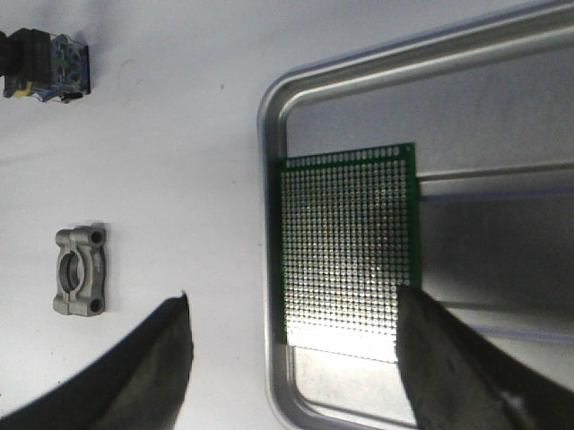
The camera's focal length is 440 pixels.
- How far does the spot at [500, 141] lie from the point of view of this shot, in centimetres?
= 14.3
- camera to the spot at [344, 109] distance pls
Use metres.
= 0.175
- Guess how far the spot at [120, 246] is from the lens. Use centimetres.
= 26.2
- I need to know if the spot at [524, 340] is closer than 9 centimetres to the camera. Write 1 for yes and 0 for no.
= 0
